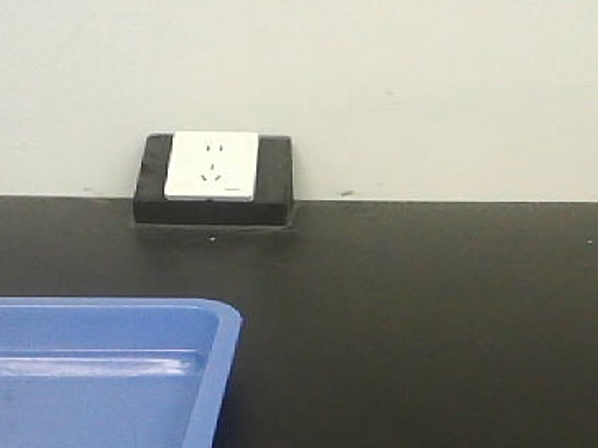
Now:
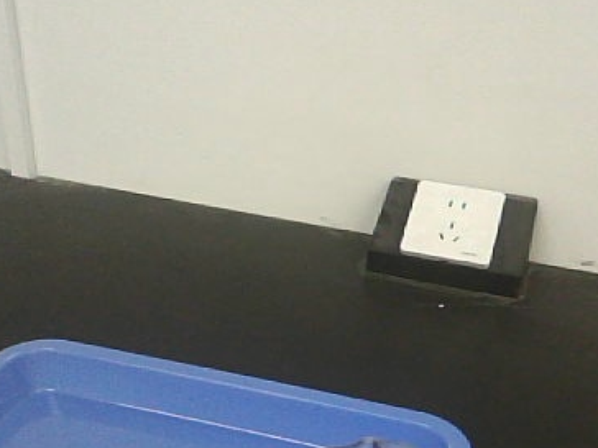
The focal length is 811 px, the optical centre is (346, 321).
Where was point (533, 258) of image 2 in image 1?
[296, 195]
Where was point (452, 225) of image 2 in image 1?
[213, 166]
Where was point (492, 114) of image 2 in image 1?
[232, 60]
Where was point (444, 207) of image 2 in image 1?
[202, 152]
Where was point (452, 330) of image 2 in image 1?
[224, 255]
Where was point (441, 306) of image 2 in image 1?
[212, 239]
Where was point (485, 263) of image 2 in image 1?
[249, 195]
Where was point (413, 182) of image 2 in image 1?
[168, 136]
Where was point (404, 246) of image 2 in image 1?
[169, 192]
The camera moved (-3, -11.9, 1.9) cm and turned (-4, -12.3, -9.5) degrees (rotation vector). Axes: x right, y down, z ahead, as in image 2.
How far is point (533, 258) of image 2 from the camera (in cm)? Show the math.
Same point in image 1: (296, 195)
Lens distortion: small
With the camera's turn undone = (296, 195) rotated by (4, 12.3, 9.5) degrees = (498, 142)
Parallax in y = 142 − 258 = -116 px
Pixels from centre = 142 − 321 = -179 px
Depth = (focal length × move down − pixels from centre × move ahead) ÷ parallax = (811 × (-11.9) − (-179) × 1.9) ÷ (-116) = (-9650.9 − (-340.1)) ÷ (-116) = -9310.8 ÷ (-116) = 80.3 cm
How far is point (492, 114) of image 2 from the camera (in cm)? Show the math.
Same point in image 1: (232, 60)
Lens distortion: small
With the camera's turn undone = (232, 60) rotated by (4, 12.3, 9.5) degrees = (456, -5)
Parallax in y = -5 − 114 = -119 px
Pixels from centre = -5 − 321 = -326 px
Depth = (focal length × move down − pixels from centre × move ahead) ÷ parallax = (811 × (-11.9) − (-326) × 1.9) ÷ (-119) = (-9650.9 − (-619.4)) ÷ (-119) = -9031.5 ÷ (-119) = 75.9 cm
